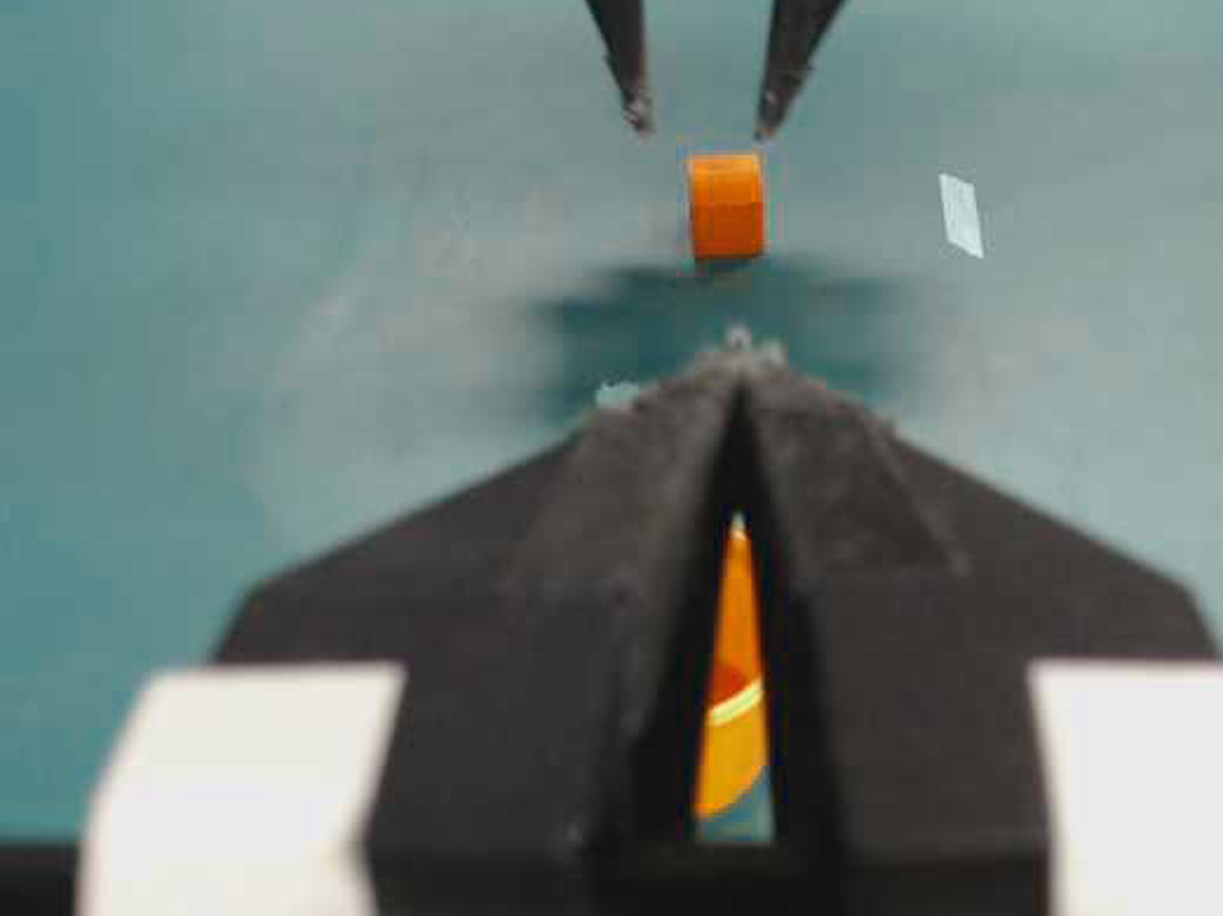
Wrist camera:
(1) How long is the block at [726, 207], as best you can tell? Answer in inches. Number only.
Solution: 1.4
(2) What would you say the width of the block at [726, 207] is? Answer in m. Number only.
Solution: 0.025
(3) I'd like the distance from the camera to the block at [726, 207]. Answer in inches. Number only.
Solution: 18.7
